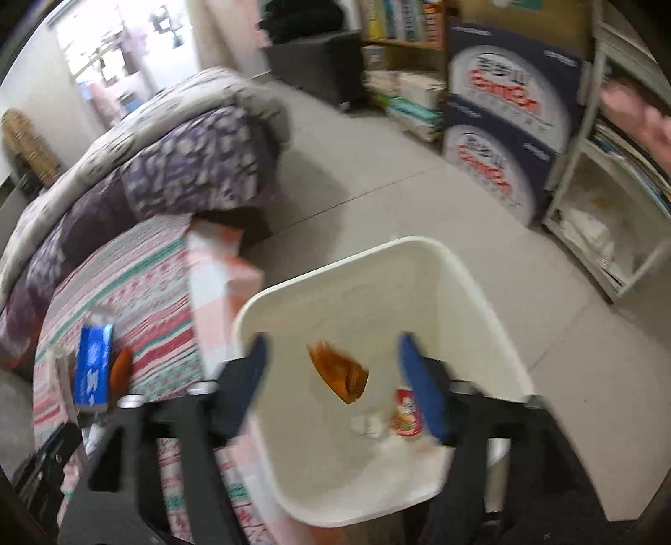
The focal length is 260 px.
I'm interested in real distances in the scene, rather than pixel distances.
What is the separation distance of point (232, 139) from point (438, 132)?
632 mm

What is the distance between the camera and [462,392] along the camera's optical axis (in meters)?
0.072

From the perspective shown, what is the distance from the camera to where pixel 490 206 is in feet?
1.990

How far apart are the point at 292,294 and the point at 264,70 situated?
2484 mm

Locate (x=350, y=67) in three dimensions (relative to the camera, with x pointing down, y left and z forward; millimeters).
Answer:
(-870, -63, 834)

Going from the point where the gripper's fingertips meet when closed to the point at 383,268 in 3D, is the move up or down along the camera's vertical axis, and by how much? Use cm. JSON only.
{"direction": "up", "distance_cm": 4.2}

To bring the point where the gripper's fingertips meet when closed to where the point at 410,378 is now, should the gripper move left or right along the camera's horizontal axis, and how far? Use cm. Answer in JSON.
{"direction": "right", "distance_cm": 2.8}

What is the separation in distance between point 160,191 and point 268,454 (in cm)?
47.9

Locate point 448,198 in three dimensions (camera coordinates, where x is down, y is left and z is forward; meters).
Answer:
(-0.207, -0.312, 0.645)

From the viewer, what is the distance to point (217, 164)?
398 mm

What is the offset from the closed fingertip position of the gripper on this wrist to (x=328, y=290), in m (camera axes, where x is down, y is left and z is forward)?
(-0.019, 0.008, 0.134)

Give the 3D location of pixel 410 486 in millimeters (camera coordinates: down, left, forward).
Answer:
(338, -119, 293)

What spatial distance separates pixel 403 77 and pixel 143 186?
0.843 m

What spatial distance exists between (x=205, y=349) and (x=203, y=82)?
0.766m

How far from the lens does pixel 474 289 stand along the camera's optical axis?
0.689 feet

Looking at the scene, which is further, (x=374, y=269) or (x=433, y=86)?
(x=433, y=86)

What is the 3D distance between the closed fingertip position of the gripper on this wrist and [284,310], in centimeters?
13.6

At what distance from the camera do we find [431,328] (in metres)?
0.320

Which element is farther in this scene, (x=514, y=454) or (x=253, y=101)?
(x=253, y=101)

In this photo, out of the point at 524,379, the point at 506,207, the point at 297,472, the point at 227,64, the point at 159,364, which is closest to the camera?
the point at 524,379

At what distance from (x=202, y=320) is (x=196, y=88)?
1.954 feet

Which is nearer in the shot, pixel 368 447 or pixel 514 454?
pixel 514 454

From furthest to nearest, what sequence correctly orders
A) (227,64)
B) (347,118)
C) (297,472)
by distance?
1. (227,64)
2. (347,118)
3. (297,472)

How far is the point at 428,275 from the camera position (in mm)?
269

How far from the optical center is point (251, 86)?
479mm

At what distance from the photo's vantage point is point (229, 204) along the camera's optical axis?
42.4cm

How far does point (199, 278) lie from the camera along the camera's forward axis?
0.911 feet
